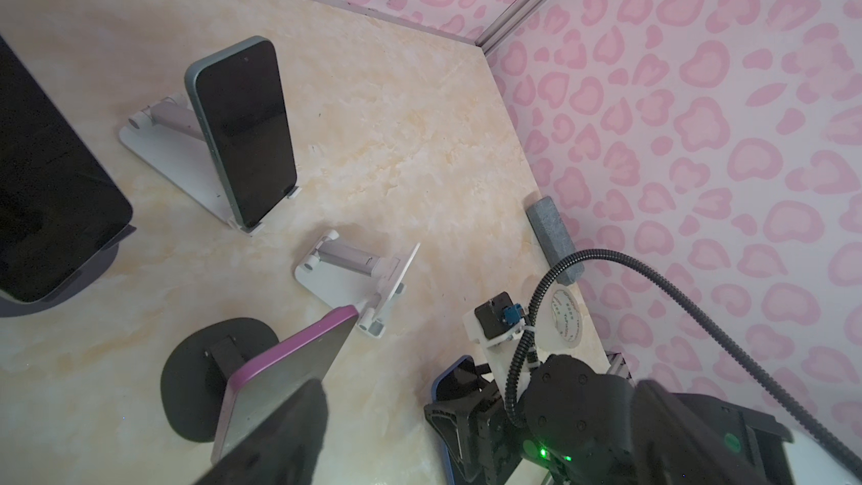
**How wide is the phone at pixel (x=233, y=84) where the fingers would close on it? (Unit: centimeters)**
6.7 centimetres

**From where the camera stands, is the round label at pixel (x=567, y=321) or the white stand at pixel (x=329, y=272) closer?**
the white stand

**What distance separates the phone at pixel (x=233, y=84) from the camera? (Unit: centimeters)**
24.1 centimetres

